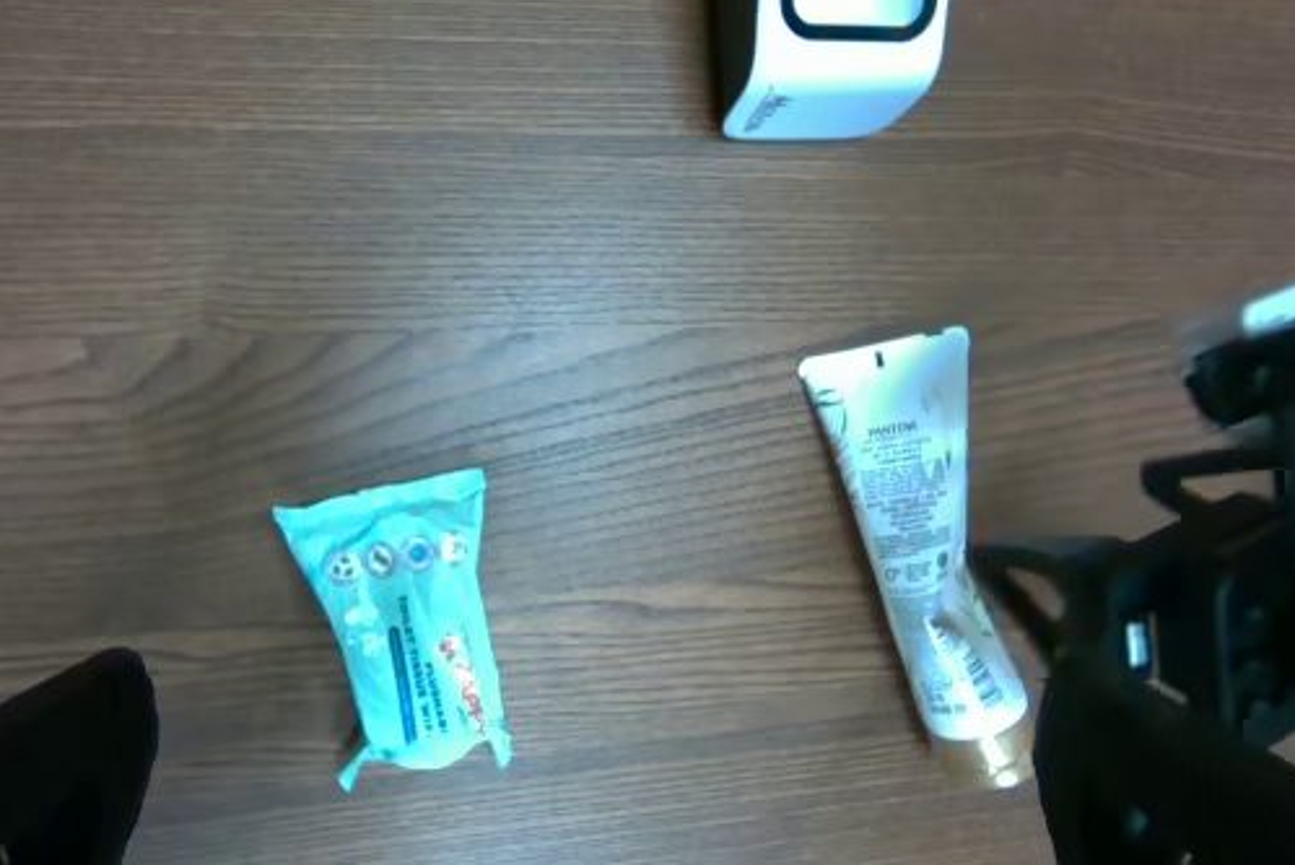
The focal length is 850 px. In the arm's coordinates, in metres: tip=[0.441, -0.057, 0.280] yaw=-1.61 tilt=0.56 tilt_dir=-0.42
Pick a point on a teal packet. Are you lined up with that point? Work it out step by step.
Teal packet: at (385, 541)
Spot straight below the gripper: (436, 515)
Error right in the image ~ -0.021 m
Error up in the image ~ -0.011 m
Image right, in the arm's axes = (cos(yaw), sin(yaw)) = (cos(-1.61), sin(-1.61)) = (-0.039, -0.999)
Image up, in the arm's axes = (-sin(yaw), cos(yaw)) = (0.999, -0.039)
Move = error right * image right + error up * image up = -0.021 * (-0.039, -0.999) + (-0.011) * (0.999, -0.039) = (-0.010, 0.021) m
New position = tip + move = (0.441, -0.057) + (-0.010, 0.021) = (0.431, -0.036) m
Length of the move = sqrt((-0.010)**2 + 0.021**2) = 0.023 m
Lined up (within 0.02 m)? 0.023 >= 0.02, so no
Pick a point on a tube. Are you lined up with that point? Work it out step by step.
Tube: at (886, 388)
Spot straight below the gripper: (436, 515)
Error right in the image ~ 0.218 m
Error up in the image ~ 0.060 m
Image right, in the arm's axes = (cos(yaw), sin(yaw)) = (cos(-1.61), sin(-1.61)) = (-0.039, -0.999)
Image up, in the arm's axes = (-sin(yaw), cos(yaw)) = (0.999, -0.039)
Move = error right * image right + error up * image up = 0.218 * (-0.039, -0.999) + 0.060 * (0.999, -0.039) = (0.051, -0.220) m
New position = tip + move = (0.441, -0.057) + (0.051, -0.220) = (0.492, -0.277) m
Length of the move = sqrt(0.051**2 + (-0.220)**2) = 0.226 m
Lined up (within 0.02 m)? 0.226 >= 0.02, so no
